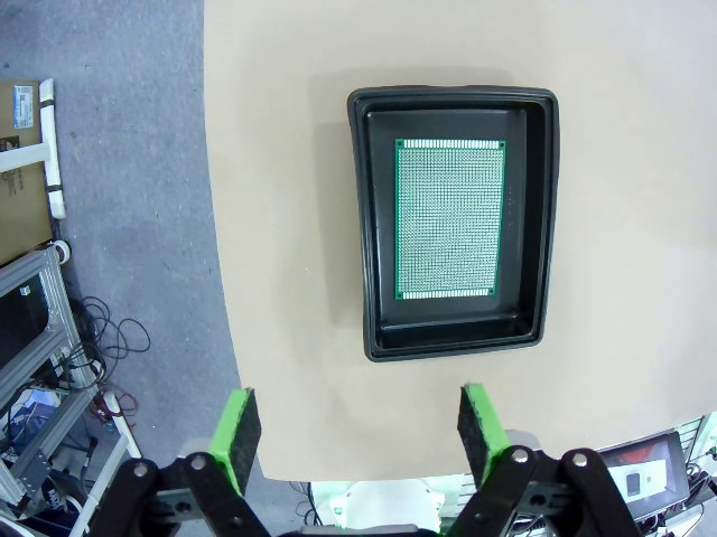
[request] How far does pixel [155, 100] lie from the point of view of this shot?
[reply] It's 1023 mm away.
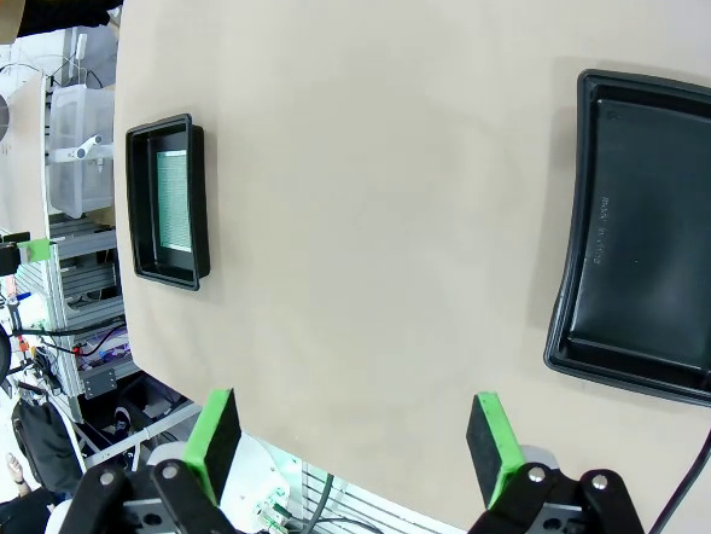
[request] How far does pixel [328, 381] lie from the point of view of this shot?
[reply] It's 407 mm away.
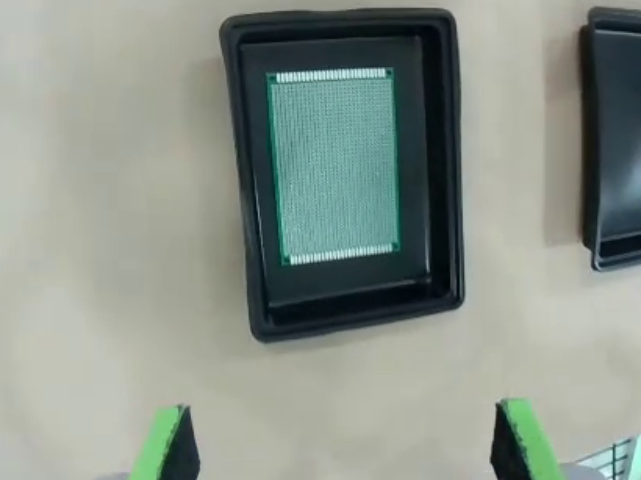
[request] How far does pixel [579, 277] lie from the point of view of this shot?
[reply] It's 414 mm away.
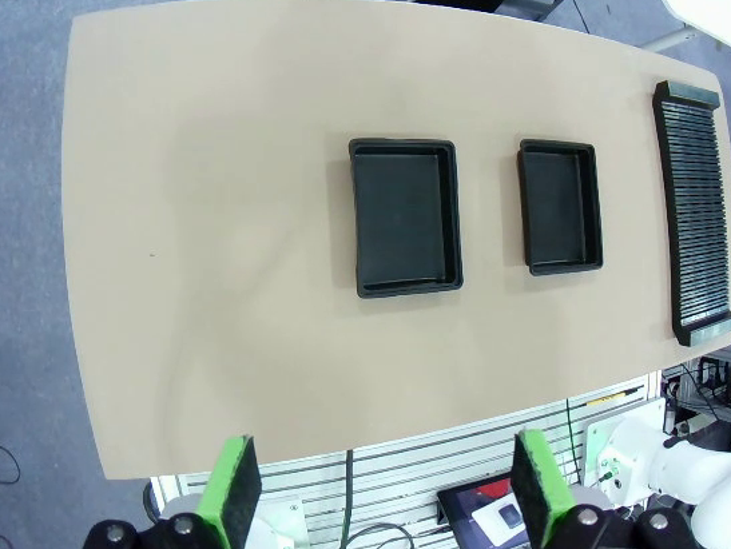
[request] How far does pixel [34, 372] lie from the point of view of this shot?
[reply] It's 1233 mm away.
